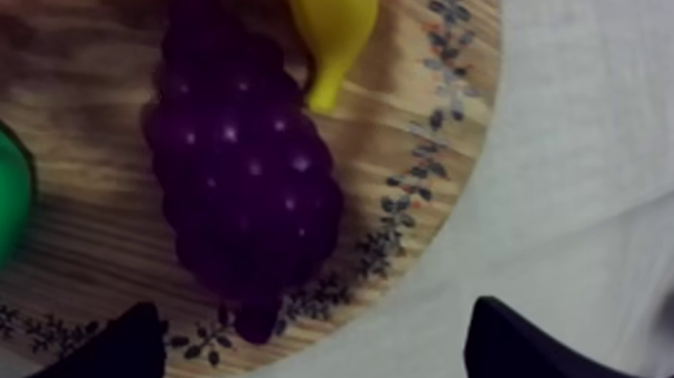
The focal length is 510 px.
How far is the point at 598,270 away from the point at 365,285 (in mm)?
150

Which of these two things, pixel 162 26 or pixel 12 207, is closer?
pixel 12 207

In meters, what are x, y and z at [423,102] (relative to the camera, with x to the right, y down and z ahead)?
(0.038, -0.037, 0.216)

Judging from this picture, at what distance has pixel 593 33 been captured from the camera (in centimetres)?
23.5

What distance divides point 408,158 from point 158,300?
12.8 cm

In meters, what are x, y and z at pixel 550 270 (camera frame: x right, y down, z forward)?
(0.120, 0.044, 0.262)

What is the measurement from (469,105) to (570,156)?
0.242 feet

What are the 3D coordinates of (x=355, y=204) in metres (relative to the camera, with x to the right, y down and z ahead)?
(0.008, 0.007, 0.222)

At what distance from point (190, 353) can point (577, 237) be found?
214 millimetres

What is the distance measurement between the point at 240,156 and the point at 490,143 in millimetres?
128

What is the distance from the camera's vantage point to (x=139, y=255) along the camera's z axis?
212 mm

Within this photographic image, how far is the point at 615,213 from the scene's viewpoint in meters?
0.263

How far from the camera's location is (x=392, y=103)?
0.706 ft

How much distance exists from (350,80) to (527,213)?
4.55 inches

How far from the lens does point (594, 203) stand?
258 mm

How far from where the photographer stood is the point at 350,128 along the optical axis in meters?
0.217

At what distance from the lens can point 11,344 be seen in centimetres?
19.9

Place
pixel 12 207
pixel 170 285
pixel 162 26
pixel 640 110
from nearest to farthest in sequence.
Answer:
pixel 12 207
pixel 162 26
pixel 170 285
pixel 640 110

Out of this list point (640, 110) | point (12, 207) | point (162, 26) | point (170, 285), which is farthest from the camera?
point (640, 110)

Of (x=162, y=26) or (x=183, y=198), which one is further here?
(x=162, y=26)

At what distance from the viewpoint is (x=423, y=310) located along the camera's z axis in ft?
0.819

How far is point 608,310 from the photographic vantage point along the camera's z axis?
0.280 metres
